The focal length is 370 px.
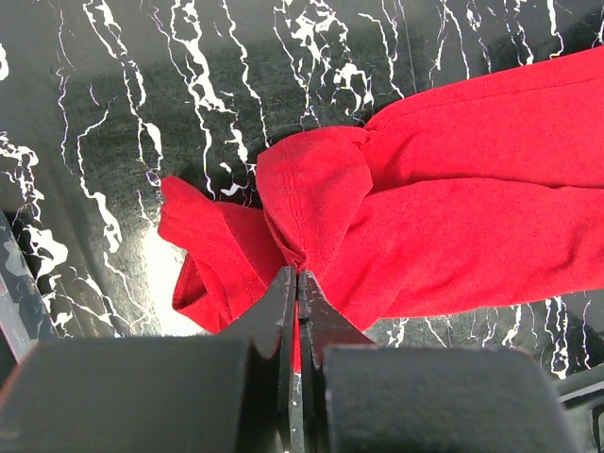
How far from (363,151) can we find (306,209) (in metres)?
0.11

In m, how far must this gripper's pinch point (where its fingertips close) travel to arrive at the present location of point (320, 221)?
0.11

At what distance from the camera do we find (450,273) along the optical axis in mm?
357

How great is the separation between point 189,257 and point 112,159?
0.10 meters

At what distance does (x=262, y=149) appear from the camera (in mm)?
331

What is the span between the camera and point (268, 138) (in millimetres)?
331

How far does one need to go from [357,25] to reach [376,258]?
21.3 cm

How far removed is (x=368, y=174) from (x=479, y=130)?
0.14m

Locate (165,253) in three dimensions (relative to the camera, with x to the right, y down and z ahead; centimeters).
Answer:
(-12.3, 2.1, 32.7)

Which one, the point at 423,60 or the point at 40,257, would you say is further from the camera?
the point at 423,60

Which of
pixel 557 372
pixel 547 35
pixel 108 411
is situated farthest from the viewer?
pixel 557 372

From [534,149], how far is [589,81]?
91mm

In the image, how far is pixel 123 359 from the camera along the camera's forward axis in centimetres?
3.3

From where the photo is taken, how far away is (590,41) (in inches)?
15.02

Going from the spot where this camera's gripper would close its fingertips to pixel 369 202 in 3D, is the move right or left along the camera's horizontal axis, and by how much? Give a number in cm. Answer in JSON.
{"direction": "right", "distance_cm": 6.0}

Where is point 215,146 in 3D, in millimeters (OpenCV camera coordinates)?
(-77, -73, 323)

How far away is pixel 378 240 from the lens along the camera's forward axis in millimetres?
334

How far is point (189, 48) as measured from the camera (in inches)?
12.11

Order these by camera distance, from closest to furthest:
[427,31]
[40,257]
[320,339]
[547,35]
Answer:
[320,339] → [40,257] → [427,31] → [547,35]

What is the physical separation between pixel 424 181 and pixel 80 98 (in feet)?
0.99

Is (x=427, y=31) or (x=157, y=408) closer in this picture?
(x=157, y=408)

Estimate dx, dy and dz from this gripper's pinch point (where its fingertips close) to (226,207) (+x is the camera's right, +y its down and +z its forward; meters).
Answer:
(-0.058, -0.037, 0.138)

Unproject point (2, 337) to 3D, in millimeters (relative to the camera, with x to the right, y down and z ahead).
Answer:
(-189, 67, 228)

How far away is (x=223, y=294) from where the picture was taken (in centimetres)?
30.7

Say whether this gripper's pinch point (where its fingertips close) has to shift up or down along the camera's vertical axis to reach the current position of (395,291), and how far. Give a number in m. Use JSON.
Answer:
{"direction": "down", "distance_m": 0.036}

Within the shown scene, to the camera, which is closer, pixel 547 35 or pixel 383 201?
pixel 383 201

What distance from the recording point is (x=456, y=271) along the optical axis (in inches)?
14.09
